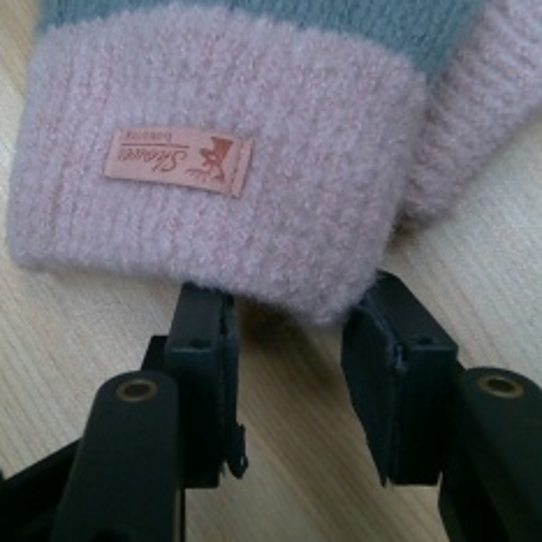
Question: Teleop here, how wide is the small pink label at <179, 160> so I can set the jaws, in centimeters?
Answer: 1.1 centimeters

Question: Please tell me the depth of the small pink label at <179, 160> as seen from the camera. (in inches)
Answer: 3.8 inches

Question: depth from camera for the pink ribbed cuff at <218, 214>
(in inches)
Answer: 3.8 inches

